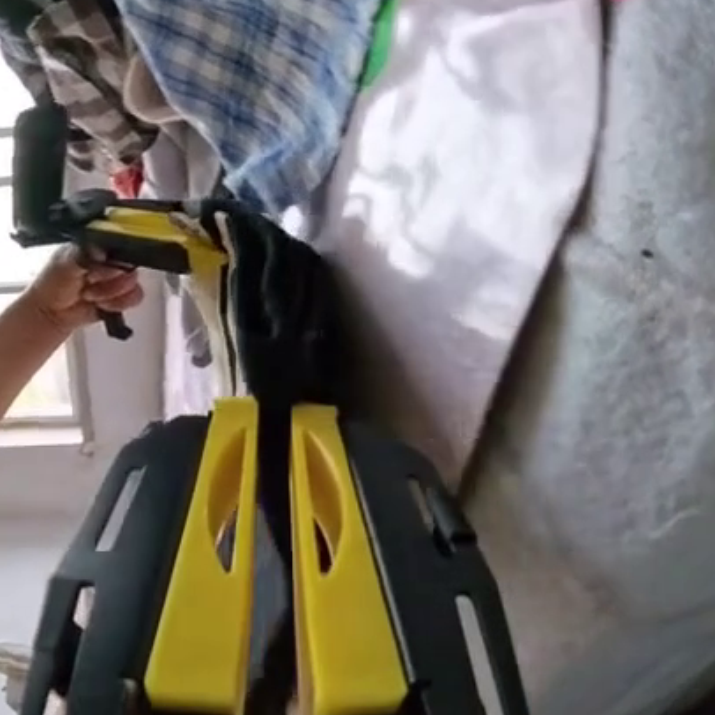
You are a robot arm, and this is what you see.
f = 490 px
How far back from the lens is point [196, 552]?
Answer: 72 mm
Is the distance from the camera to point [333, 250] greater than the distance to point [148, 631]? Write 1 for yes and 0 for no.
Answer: 1
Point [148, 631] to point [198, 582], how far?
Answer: 11 mm
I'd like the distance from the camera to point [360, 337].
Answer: 201 mm
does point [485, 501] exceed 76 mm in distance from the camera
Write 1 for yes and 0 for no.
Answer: 1
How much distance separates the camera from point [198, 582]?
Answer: 67 mm
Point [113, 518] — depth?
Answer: 75 mm
